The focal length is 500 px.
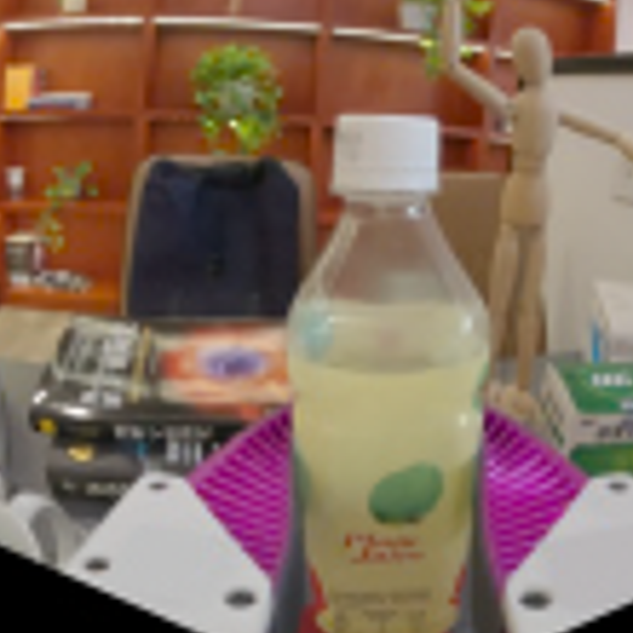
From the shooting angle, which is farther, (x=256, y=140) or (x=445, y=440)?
(x=256, y=140)

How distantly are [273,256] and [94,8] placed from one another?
1.988m

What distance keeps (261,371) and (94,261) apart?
2.327 meters

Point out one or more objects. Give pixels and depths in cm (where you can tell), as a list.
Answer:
- wooden mannequin (526,169): 33.6 cm
- clear plastic bottle (388,382)

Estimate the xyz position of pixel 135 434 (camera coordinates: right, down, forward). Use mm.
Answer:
(-128, 88, 333)

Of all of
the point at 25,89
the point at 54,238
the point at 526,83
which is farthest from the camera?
the point at 54,238

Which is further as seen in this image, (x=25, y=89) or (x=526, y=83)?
(x=25, y=89)

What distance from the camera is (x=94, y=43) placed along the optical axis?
203.7 cm

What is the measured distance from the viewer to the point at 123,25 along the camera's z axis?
195.4 centimetres

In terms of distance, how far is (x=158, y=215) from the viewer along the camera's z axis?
92.2 centimetres

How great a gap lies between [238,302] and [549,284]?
784 mm

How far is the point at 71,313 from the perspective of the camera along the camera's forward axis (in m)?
2.361

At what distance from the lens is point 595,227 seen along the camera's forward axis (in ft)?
3.235

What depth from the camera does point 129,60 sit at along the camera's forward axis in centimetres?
210.0

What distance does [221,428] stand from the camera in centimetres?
34.2

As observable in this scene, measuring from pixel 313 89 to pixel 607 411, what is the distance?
224.2 cm

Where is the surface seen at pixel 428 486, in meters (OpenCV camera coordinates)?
(0.024, 0.040, 0.110)

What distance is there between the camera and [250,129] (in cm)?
203.8
